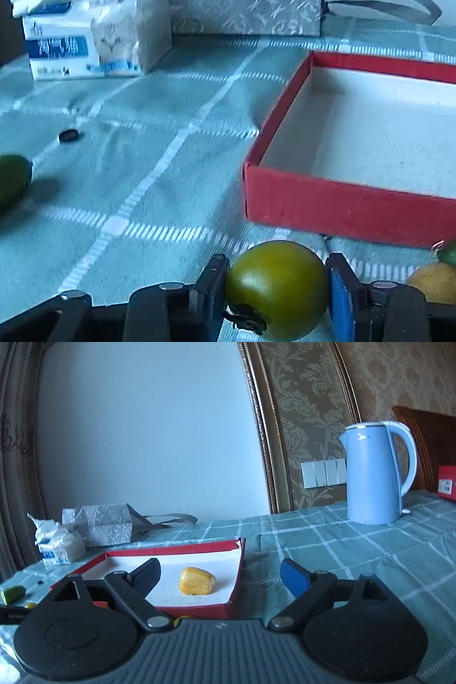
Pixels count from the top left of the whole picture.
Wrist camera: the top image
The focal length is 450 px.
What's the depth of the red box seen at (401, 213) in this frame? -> 19.4 centimetres
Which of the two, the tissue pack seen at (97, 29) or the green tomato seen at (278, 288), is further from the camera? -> The tissue pack
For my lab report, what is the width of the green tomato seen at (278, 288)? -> 3.2 centimetres
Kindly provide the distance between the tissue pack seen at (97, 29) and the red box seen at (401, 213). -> 31.6 centimetres
